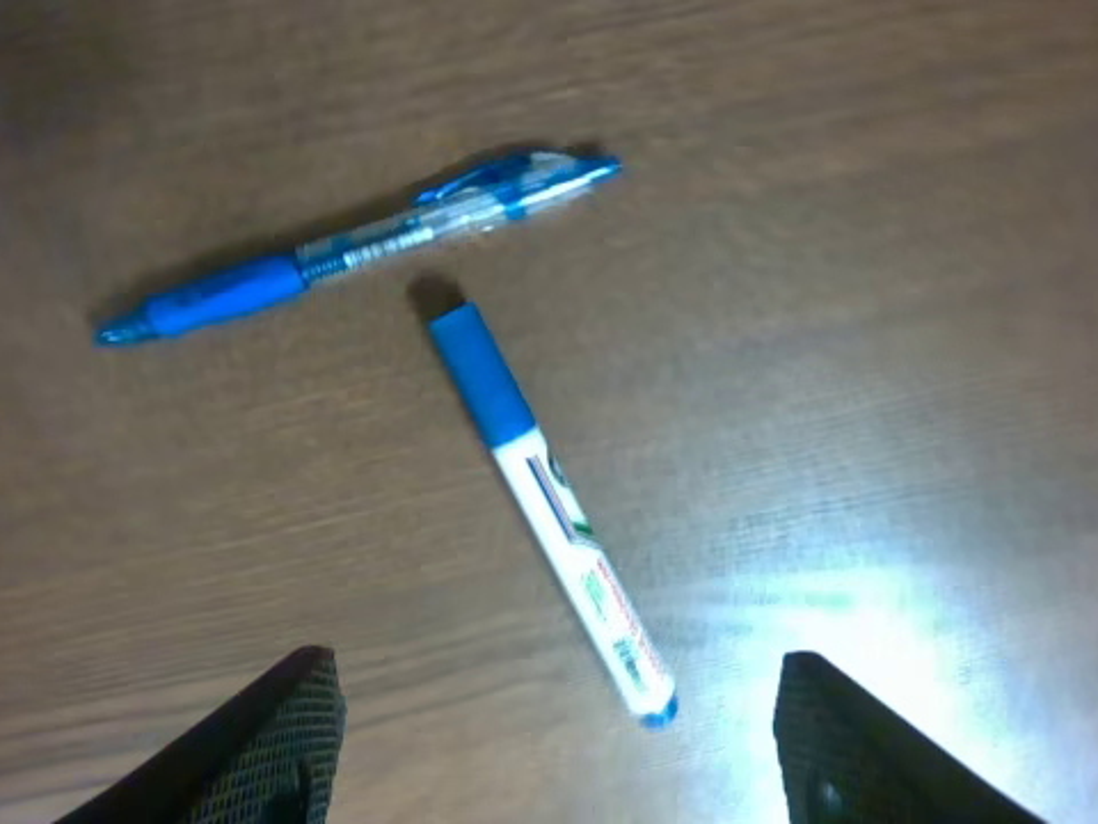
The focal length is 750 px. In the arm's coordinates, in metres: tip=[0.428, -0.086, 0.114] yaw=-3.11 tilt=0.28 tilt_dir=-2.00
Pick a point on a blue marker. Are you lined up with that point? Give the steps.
Blue marker: pixel (492, 399)
Spot straight below the gripper: (510, 467)
Gap right in the picture: about -0.004 m
Gap up in the picture: about 0.018 m
Picture right, in the arm's axes = (cos(yaw), sin(yaw)) = (cos(-3.11), sin(-3.11)) = (-1.000, -0.032)
Picture up, in the arm's axes = (-sin(yaw), cos(yaw)) = (0.032, -1.000)
Move = gap right * picture right + gap up * picture up = -0.004 * (-1.000, -0.032) + 0.018 * (0.032, -1.000) = (0.005, -0.018) m
Goal = tip + move = (0.428, -0.086) + (0.005, -0.018) = (0.433, -0.104) m
Length of the move = sqrt(0.005^2 + (-0.018)^2) = 0.019 m
Lined up (within 0.02 m)? 0.019 < 0.02, so yes
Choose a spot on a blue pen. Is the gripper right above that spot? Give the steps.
Blue pen: pixel (529, 181)
Spot straight below the gripper: (510, 467)
Gap right in the picture: about 0.005 m
Gap up in the picture: about 0.076 m
Picture right, in the arm's axes = (cos(yaw), sin(yaw)) = (cos(-3.11), sin(-3.11)) = (-1.000, -0.032)
Picture up, in the arm's axes = (-sin(yaw), cos(yaw)) = (0.032, -1.000)
Move = gap right * picture right + gap up * picture up = 0.005 * (-1.000, -0.032) + 0.076 * (0.032, -1.000) = (-0.003, -0.076) m
Goal = tip + move = (0.428, -0.086) + (-0.003, -0.076) = (0.425, -0.162) m
Length of the move = sqrt((-0.003)^2 + (-0.076)^2) = 0.076 m
Lined up (within 0.02 m)? 0.076 >= 0.02, so no
